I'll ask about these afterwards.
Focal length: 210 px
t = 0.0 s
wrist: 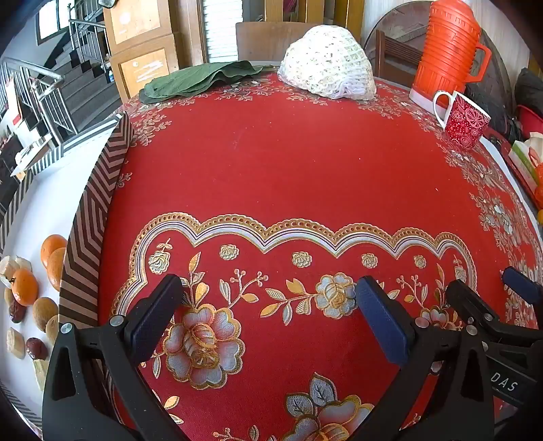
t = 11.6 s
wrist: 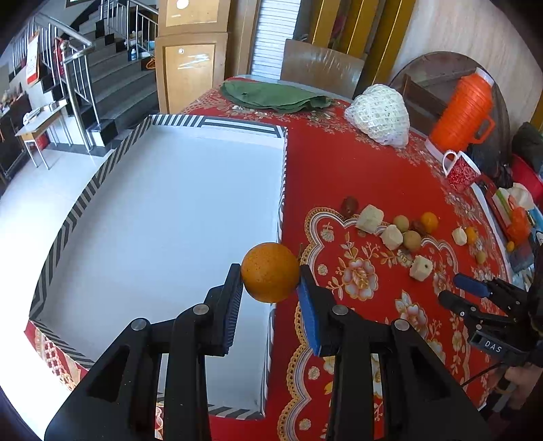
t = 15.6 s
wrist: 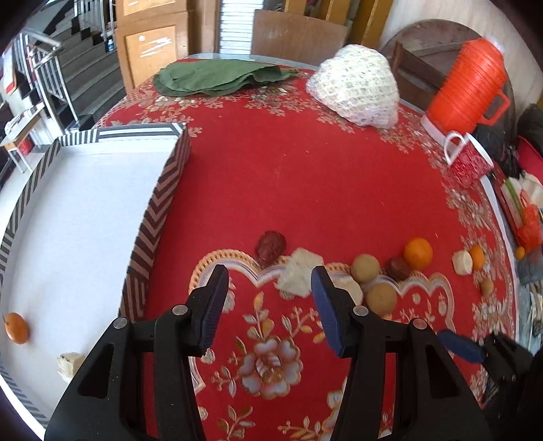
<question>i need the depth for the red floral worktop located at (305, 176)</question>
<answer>The red floral worktop located at (305, 176) has a depth from the camera of 212 millimetres.</answer>
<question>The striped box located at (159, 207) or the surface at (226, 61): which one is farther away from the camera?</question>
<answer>From the camera's viewpoint, the farther of the striped box located at (159, 207) and the surface at (226, 61) is the surface at (226, 61).</answer>
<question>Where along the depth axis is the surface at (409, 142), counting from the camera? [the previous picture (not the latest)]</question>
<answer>The distance from the camera to the surface at (409, 142) is 461 millimetres.</answer>
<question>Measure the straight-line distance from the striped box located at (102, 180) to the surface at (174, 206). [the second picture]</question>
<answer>The estimated distance from the surface at (174, 206) to the striped box located at (102, 180) is 111 millimetres.</answer>
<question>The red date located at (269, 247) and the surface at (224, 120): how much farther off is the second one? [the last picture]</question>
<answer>The surface at (224, 120) is more remote from the camera than the red date located at (269, 247) by 94 millimetres.</answer>
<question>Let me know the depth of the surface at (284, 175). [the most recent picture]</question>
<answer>The camera depth at the surface at (284, 175) is 209 millimetres.</answer>
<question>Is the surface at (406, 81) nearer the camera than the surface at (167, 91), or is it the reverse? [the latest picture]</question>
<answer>Between the surface at (406, 81) and the surface at (167, 91), the lens is nearest to the surface at (167, 91).</answer>
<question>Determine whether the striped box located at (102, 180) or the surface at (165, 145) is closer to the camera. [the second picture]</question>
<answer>Between the striped box located at (102, 180) and the surface at (165, 145), the one that comes first in depth is the striped box located at (102, 180).</answer>
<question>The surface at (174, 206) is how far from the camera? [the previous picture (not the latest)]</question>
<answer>The camera's distance to the surface at (174, 206) comes out to 213 millimetres.</answer>
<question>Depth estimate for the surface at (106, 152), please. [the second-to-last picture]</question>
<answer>Measured from the camera, the surface at (106, 152) is 1350 millimetres away.</answer>
